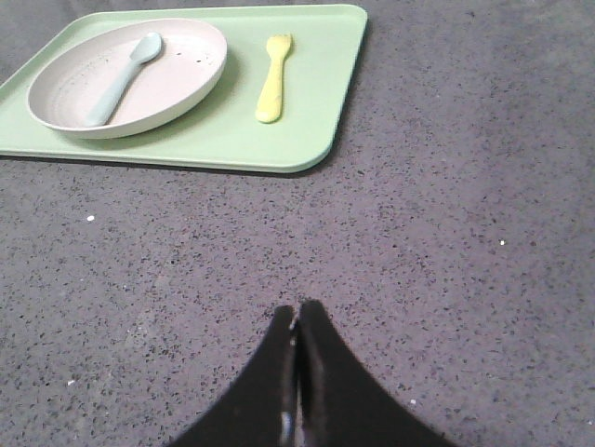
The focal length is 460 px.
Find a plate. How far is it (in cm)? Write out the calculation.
Pixel: (174, 81)
Opposite edges: (29, 110), (226, 51)
Span in the image = √((226 - 29)² + (110 - 51)²) = 206 px
Physical span ≈ 19.0 cm
Depth = focal length × physical span / span in the image = 460 × 19.0 / 206 = 42.4 cm
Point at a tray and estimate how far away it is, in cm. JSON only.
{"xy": [219, 135], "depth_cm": 39.9}
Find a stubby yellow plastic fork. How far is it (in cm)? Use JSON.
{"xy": [270, 104], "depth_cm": 41.0}
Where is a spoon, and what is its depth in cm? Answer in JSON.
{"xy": [147, 48], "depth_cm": 50.0}
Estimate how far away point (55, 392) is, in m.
0.262
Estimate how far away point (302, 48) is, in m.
0.480
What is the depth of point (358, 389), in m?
0.075
